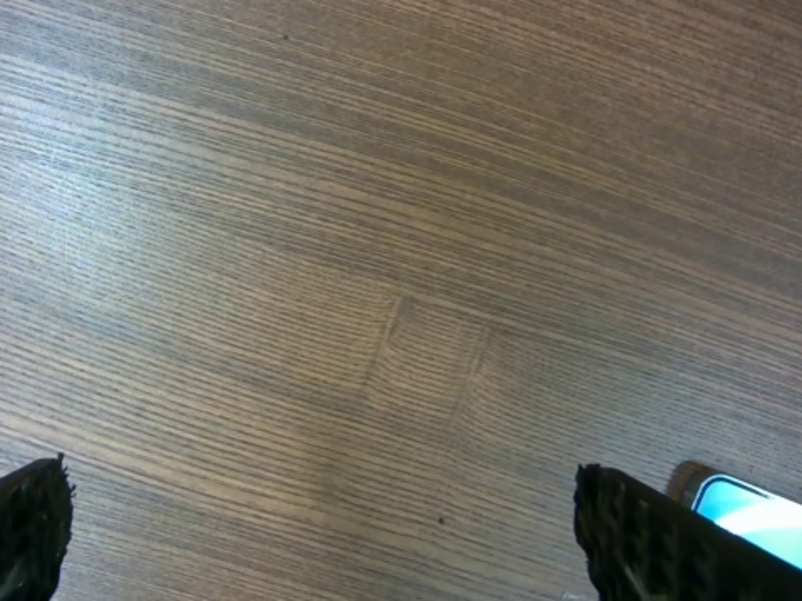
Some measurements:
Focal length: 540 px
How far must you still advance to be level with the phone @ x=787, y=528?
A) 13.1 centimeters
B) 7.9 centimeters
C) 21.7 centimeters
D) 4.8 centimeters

B) 7.9 centimeters

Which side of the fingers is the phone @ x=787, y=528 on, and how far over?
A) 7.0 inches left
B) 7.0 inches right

B) 7.0 inches right

